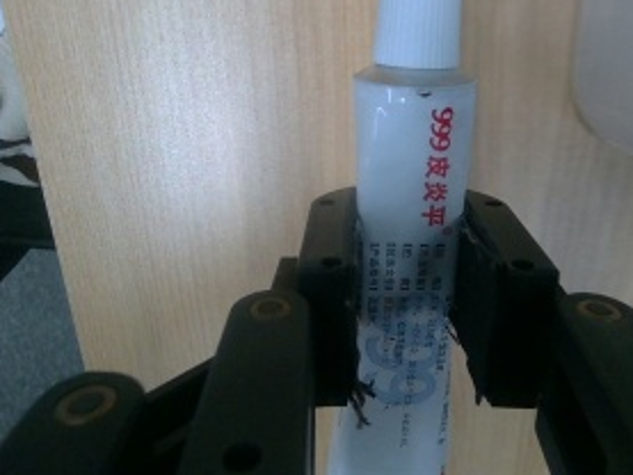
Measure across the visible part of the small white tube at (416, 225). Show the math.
Real span ≈ 1.8 cm
Endpoints: (359, 221), (457, 228)
Span in pixels = √((457 − 359)² + (228 − 221)²) = 98 px
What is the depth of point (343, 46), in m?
0.156
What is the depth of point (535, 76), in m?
0.160
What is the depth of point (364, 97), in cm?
8.4
